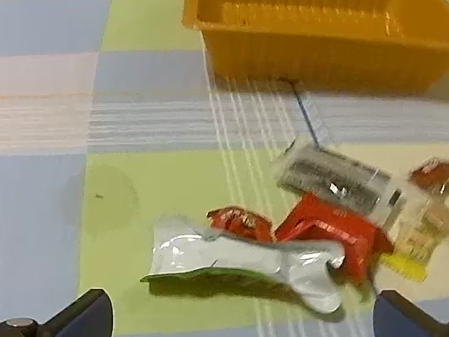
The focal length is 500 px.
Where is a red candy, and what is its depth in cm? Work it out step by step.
Position in the image: (314, 219)
Opposite edges: (290, 212), (372, 256)
Apparent size = sqrt((372 - 290)**2 + (256 - 212)**2) = 93 px
True size ~ 5.8 cm
Depth = focal length * true size / apparent size = 500 * 5.8 / 93 = 31.2 cm
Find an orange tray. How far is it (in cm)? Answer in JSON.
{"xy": [295, 39], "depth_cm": 40.0}
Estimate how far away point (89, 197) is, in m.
0.323
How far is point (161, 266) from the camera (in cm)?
27.6
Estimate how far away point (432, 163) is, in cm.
36.3
